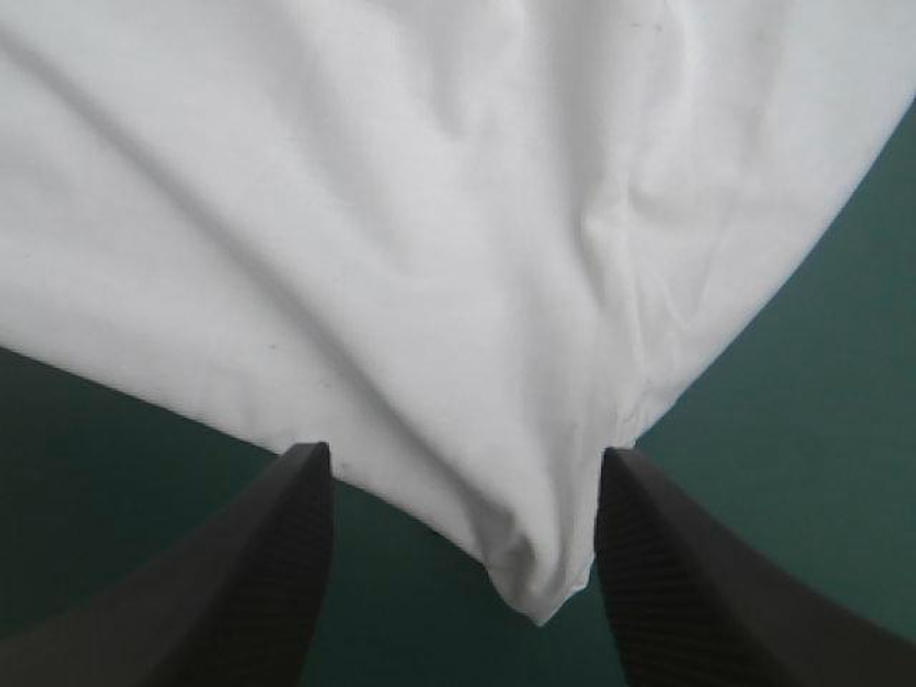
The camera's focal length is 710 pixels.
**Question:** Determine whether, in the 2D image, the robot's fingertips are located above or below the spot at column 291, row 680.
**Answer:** above

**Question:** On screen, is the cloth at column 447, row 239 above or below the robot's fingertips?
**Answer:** above

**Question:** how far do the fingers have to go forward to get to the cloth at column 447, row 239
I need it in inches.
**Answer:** 5.0in

